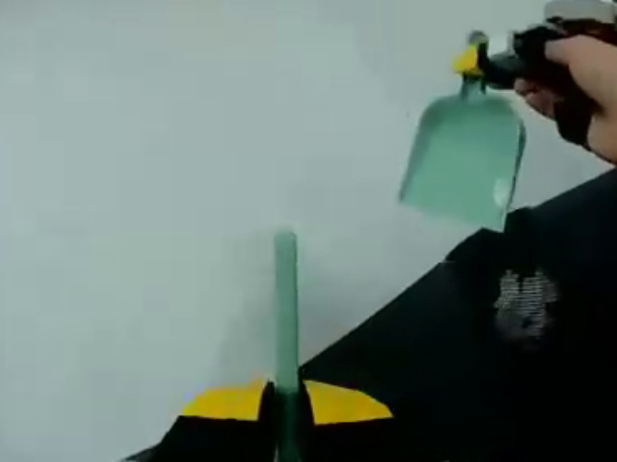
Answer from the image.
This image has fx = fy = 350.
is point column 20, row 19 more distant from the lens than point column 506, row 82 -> yep
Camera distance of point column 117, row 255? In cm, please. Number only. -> 57
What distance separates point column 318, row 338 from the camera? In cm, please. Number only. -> 66
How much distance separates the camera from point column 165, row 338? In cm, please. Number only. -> 57
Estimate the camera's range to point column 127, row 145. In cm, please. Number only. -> 62
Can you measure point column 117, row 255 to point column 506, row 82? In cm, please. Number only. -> 65
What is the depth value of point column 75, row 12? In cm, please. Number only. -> 64
